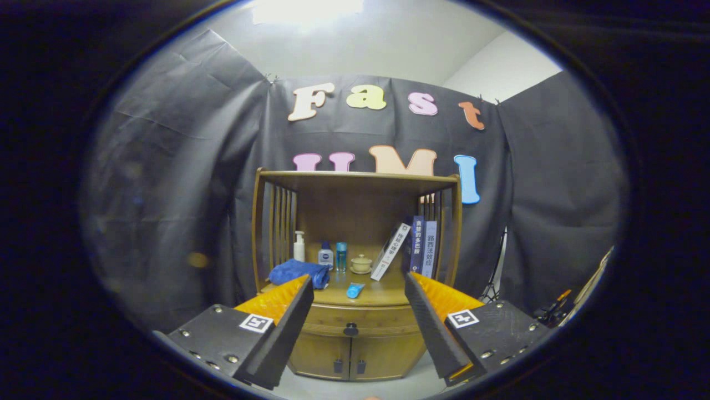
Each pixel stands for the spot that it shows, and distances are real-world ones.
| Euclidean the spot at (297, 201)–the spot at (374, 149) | 467 mm |
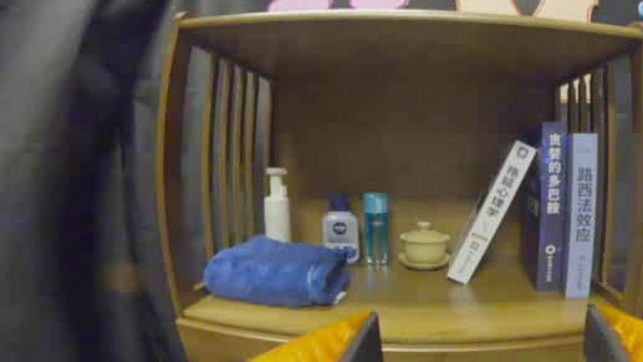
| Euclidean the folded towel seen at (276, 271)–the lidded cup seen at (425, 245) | 257 mm |
